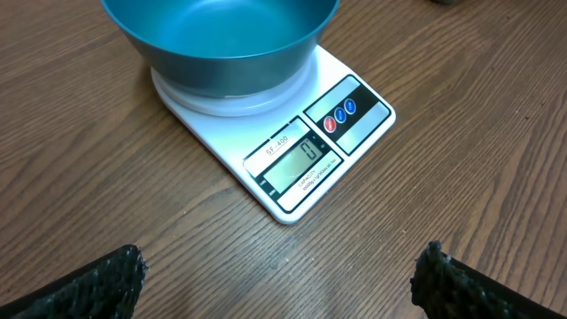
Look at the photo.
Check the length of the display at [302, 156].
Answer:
5.0 cm
